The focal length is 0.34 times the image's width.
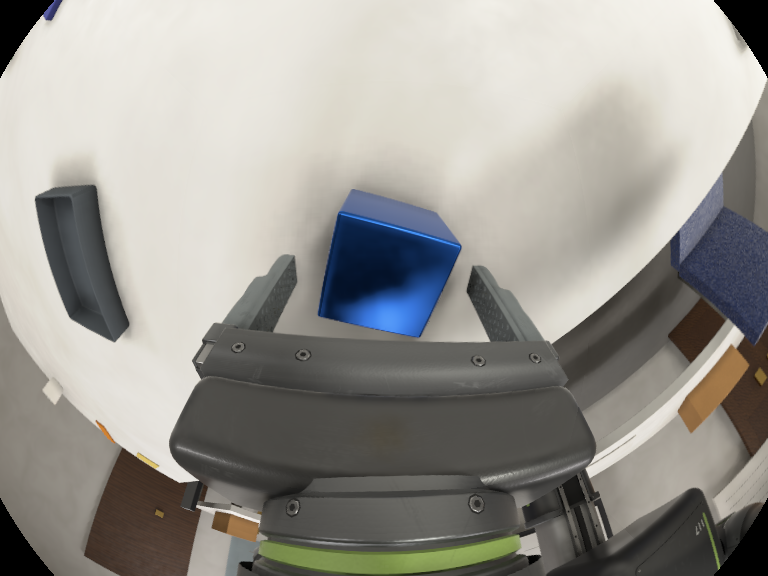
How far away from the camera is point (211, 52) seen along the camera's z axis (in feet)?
0.327

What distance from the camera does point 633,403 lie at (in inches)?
58.67

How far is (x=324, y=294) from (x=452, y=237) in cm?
7.0

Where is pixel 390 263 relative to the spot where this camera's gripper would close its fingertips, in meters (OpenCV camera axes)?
(0.003, -0.002, -0.041)

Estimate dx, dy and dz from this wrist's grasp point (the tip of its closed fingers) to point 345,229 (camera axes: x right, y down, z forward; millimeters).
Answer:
(-17, -16, -50)

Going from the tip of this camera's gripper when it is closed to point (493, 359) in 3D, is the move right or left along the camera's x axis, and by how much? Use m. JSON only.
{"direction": "right", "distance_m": 0.033}

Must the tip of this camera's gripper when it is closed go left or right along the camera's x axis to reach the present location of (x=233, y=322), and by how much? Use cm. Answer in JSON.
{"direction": "left", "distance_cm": 6.2}

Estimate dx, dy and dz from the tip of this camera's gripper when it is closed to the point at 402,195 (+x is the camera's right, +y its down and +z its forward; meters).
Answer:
(0.012, -0.051, 0.000)

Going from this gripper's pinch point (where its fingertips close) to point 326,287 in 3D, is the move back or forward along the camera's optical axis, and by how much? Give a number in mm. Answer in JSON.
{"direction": "back", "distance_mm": 35}

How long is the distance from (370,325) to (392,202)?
7.4 centimetres

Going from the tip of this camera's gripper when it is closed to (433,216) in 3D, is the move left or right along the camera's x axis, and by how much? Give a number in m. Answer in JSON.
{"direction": "right", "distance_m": 0.030}

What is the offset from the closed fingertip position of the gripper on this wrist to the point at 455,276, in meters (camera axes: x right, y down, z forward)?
(0.055, 0.001, 0.032)

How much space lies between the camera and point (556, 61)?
10.6 cm

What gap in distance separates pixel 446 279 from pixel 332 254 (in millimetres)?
57

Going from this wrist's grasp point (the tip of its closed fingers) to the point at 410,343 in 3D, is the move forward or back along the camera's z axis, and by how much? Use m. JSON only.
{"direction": "back", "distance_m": 0.086}

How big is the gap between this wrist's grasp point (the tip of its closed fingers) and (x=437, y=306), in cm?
6.8

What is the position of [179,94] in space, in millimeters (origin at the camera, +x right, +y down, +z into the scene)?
(-147, -139, 112)

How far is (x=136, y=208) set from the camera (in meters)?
0.152

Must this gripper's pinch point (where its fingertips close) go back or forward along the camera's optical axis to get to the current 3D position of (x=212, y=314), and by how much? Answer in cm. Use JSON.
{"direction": "forward", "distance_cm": 4.8}

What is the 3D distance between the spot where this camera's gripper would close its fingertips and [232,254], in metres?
0.121
